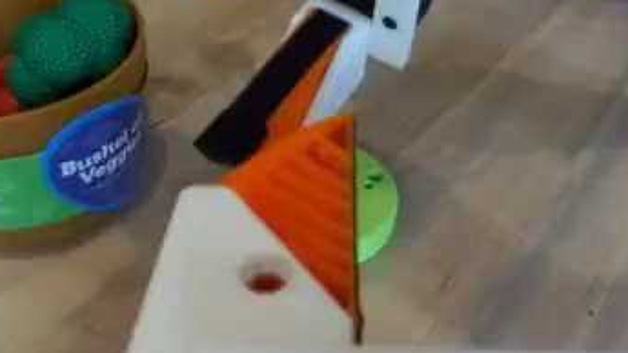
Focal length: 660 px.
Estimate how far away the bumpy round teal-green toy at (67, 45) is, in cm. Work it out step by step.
Actual size ≈ 7.0 cm
Opposite edges: (8, 79), (130, 10)
Apparent size = √((130 - 8)² + (79 - 10)²) = 140 px
Depth = focal length · actual size / apparent size = 660 · 7.0 / 140 = 33.0 cm
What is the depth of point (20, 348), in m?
0.313
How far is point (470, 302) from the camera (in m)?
0.349
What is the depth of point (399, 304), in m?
0.346
